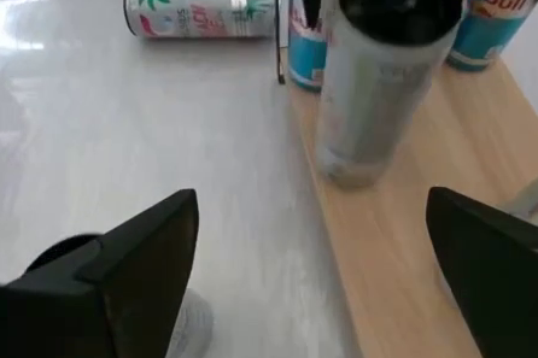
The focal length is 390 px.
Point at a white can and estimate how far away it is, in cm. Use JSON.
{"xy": [391, 37], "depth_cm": 17.2}
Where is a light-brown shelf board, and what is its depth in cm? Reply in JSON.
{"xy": [477, 147], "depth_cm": 31.2}
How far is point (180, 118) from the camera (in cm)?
38.5
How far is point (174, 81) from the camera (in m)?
0.408
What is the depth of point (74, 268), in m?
0.064
